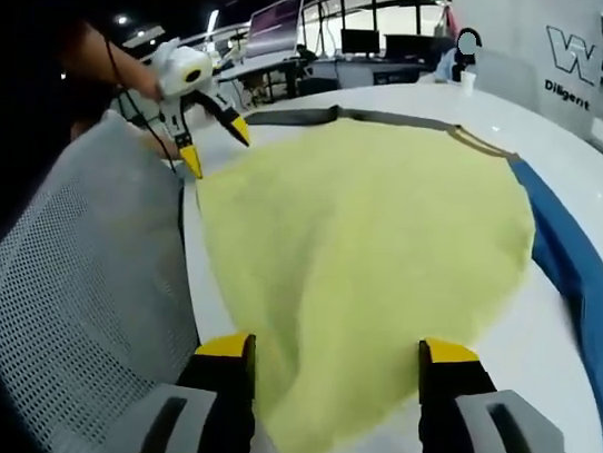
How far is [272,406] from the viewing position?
3.88 inches

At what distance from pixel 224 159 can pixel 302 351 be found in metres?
0.312

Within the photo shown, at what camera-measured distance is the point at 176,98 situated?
0.272m

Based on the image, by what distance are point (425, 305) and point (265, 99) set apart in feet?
14.708

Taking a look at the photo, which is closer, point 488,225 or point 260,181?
point 488,225

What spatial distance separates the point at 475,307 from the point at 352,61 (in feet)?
8.193

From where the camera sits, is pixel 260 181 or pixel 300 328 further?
pixel 260 181

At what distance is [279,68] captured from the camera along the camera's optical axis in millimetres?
620

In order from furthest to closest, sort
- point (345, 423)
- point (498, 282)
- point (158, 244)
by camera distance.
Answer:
point (158, 244)
point (498, 282)
point (345, 423)

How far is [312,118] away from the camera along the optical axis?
423mm

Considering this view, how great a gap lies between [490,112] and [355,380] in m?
0.695

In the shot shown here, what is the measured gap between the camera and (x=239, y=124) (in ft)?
1.033

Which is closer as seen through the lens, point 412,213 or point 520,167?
point 412,213

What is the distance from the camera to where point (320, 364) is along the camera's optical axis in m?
0.113

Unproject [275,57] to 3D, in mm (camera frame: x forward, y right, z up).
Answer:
(618, -103, 545)

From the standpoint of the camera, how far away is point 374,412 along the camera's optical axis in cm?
8.7

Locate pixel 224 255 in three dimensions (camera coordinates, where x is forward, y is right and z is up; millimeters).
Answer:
(193, -66, -24)

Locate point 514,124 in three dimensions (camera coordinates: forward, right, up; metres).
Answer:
(0.370, 0.528, 0.271)

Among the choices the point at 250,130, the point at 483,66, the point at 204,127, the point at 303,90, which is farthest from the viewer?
the point at 303,90

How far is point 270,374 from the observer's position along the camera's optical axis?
0.113 m

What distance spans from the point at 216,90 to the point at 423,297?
1.217ft

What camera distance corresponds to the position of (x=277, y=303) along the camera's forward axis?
0.148m

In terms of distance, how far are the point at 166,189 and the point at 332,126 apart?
273 mm
